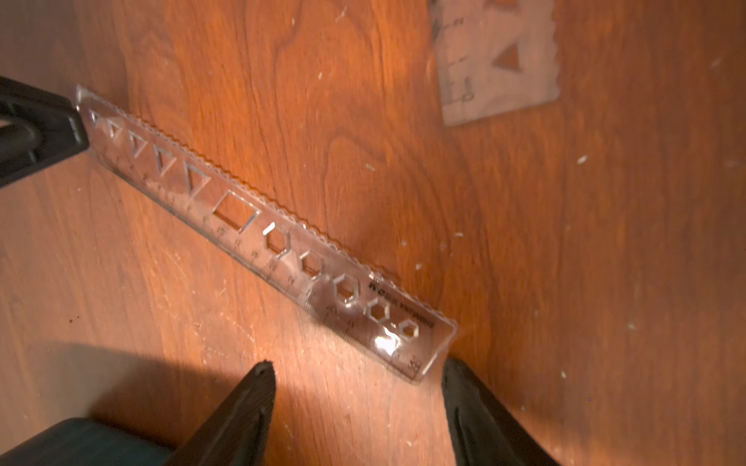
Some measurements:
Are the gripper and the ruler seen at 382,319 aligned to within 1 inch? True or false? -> True.
